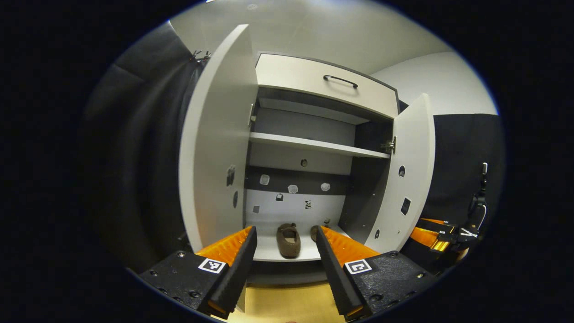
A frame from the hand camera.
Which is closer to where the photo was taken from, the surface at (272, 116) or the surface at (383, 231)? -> When the surface at (272, 116) and the surface at (383, 231) are compared by distance to the camera, the closer is the surface at (383, 231).
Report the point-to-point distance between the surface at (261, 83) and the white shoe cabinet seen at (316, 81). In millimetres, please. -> Straight-line distance, the surface at (261, 83) to the white shoe cabinet seen at (316, 81): 155 millimeters.
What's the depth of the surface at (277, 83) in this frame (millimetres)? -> The surface at (277, 83) appears at a camera distance of 341 millimeters.
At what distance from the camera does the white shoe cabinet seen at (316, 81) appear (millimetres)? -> The camera is separated from the white shoe cabinet seen at (316, 81) by 353 millimeters.
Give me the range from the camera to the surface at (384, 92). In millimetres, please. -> From the lens, the surface at (384, 92) is about 386 millimeters away.
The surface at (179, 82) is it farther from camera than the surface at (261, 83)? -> Yes
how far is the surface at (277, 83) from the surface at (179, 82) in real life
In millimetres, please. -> The vector from the surface at (179, 82) to the surface at (277, 83) has a length of 549 millimeters.
